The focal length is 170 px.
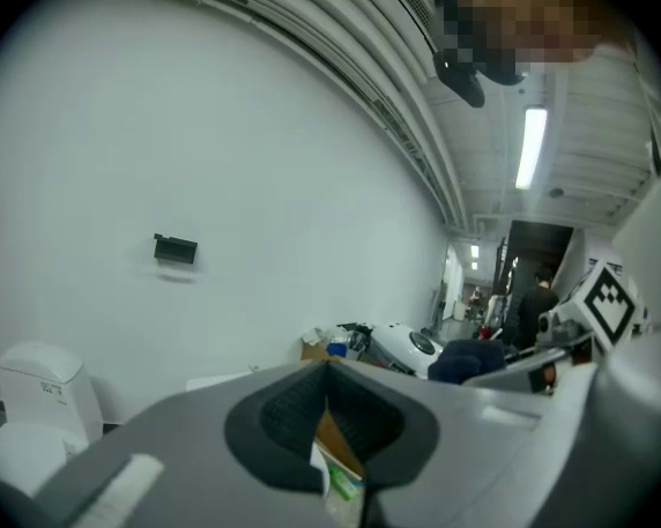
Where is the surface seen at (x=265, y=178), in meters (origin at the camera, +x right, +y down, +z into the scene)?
(-0.351, -0.471, 0.866)

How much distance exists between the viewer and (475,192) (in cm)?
261.4

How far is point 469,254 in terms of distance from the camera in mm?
4208

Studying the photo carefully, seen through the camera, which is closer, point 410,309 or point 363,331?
point 363,331

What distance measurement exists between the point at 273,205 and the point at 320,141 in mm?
602

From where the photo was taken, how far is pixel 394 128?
5.385 ft

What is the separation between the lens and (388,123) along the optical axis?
5.076 feet

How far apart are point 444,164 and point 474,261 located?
3.691 meters

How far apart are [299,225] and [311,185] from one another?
281 mm

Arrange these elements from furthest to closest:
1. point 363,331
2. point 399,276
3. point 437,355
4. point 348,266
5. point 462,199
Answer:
point 462,199
point 399,276
point 348,266
point 363,331
point 437,355

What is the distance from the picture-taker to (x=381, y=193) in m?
1.628

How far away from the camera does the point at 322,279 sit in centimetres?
121.0

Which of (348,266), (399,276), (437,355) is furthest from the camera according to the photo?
(399,276)

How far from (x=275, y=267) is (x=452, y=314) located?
16.753ft

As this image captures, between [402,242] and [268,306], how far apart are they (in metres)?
1.703

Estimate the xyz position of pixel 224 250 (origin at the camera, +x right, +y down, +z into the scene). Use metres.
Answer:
(-0.517, -0.074, 0.771)

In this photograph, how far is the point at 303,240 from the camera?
1.072 m

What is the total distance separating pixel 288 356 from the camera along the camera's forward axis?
1.078m

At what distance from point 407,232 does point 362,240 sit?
0.952 m

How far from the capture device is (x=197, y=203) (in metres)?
0.659

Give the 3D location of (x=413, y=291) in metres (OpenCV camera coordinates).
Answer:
(1.222, 0.399, 2.416)

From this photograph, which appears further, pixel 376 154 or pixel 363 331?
pixel 376 154

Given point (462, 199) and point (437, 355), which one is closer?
point (437, 355)
